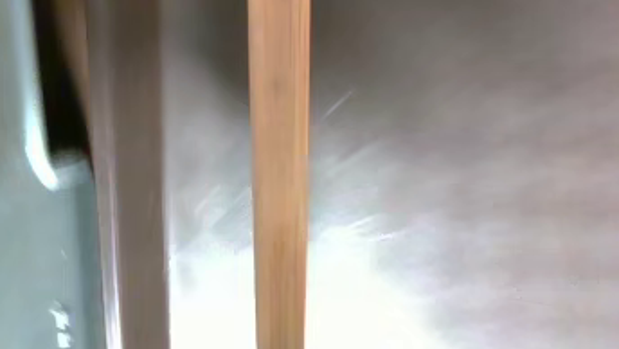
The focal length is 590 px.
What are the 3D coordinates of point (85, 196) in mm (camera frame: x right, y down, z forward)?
(-55, 6, 140)

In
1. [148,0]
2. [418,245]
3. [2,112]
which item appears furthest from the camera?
[418,245]

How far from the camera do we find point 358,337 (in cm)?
16.9

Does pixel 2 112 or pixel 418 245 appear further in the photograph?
pixel 418 245

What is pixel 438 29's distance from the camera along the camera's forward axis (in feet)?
0.490

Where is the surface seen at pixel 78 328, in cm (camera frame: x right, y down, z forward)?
(-5.8, 3.8, 13.9)

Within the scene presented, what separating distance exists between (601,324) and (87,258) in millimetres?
145

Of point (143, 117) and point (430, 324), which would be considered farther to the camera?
point (430, 324)

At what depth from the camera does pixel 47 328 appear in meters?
0.126

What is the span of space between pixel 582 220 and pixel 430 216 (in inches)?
1.61

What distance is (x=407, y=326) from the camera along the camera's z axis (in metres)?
0.169

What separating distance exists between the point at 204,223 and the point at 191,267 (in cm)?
1.3

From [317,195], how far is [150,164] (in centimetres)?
4.5

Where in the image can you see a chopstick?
(279,132)

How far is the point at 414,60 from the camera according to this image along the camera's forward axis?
15.1 cm

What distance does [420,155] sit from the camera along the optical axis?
0.515ft

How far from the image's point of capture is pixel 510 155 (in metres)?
0.158

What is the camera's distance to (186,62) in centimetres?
14.7
